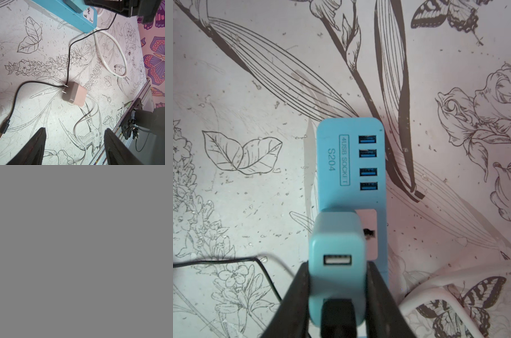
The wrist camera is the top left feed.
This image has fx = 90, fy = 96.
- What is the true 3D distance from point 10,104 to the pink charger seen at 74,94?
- 11.1cm
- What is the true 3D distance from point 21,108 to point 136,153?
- 53.5cm
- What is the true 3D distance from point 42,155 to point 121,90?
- 35.1cm
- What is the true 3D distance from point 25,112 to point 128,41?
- 46.9cm
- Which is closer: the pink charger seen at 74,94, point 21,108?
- Point 21,108
